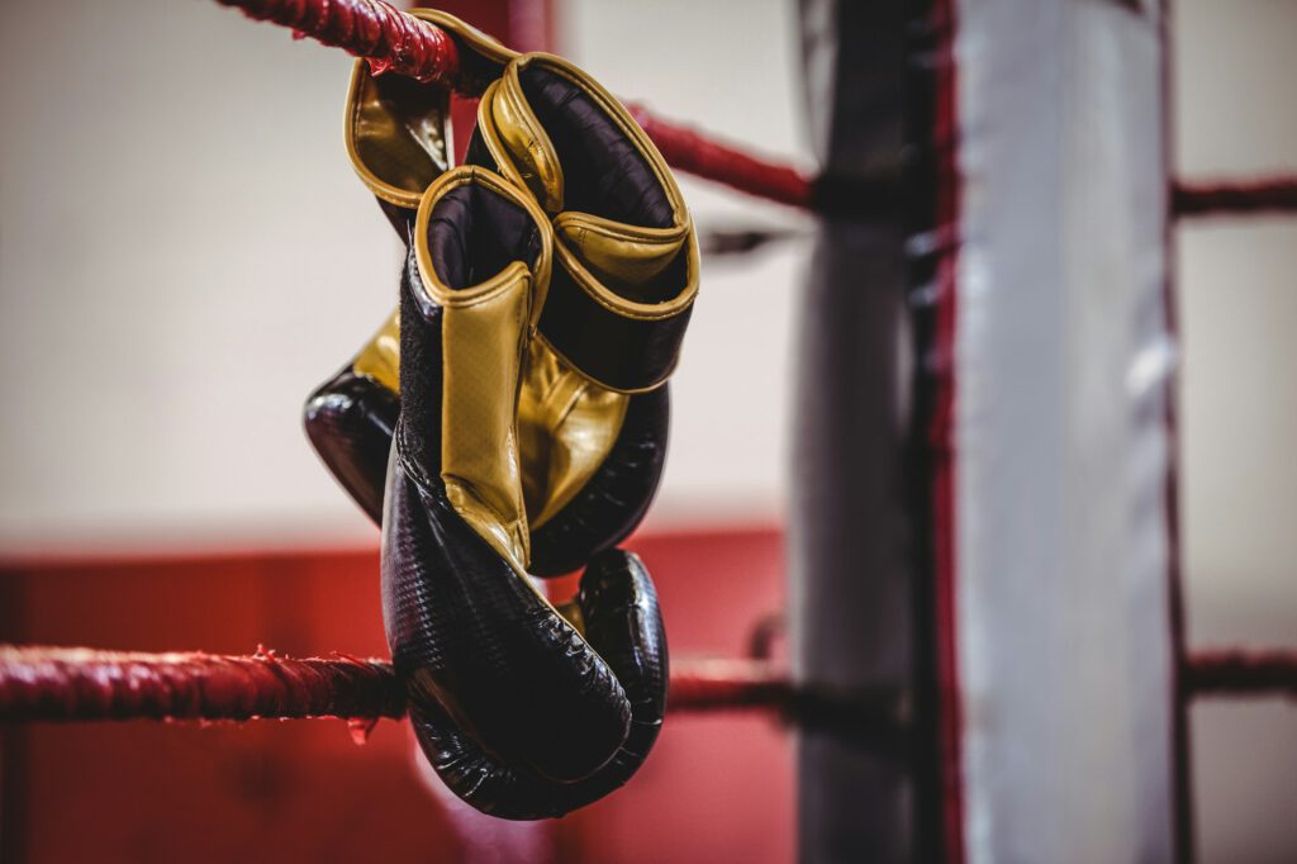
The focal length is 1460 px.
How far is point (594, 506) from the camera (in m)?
0.75
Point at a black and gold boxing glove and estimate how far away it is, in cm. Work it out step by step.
Pixel: (476, 536)
Edge pixels: (440, 183), (544, 816)
Size in pixels = sqrt((544 - 440)**2 + (816 - 183)**2) = 641 px
Actual size ~ 27.9 cm
Depth = focal length * actual size / size in pixels = 1460 * 27.9 / 641 = 63.5 cm
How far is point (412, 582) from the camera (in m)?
0.63
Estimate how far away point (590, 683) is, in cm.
63.5
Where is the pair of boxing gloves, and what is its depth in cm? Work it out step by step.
Pixel: (514, 419)
Edge pixels: (507, 50), (527, 815)
Size in pixels = sqrt((527 - 507)**2 + (815 - 50)**2) = 765 px
Actual size ~ 36.3 cm
Depth = focal length * actual size / size in pixels = 1460 * 36.3 / 765 = 69.3 cm
